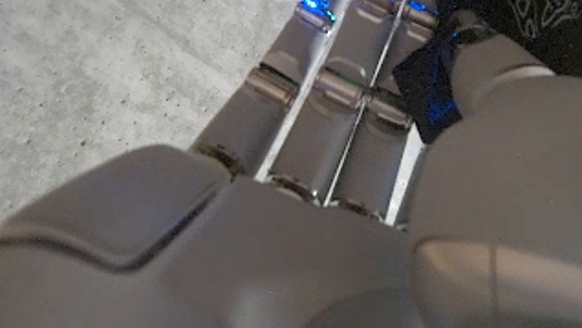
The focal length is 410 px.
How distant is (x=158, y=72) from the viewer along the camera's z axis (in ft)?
2.060

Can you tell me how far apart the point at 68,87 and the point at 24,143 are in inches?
3.03

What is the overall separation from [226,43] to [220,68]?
48 mm

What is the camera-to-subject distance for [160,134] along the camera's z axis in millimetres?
617

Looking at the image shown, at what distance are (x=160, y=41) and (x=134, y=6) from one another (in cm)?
5.4

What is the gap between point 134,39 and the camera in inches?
23.96

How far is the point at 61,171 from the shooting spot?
0.528m

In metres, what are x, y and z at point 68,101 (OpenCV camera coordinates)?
(-0.257, -0.072, 0.541)

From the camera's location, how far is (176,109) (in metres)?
0.642

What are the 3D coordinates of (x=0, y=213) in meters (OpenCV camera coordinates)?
(-0.286, 0.042, 0.487)

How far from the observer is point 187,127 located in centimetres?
65.1

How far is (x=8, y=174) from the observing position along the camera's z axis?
0.494 m

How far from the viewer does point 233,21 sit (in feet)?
2.446

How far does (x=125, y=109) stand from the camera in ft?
1.929

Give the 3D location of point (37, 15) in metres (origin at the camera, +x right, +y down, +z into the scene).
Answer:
(-0.290, -0.164, 0.529)
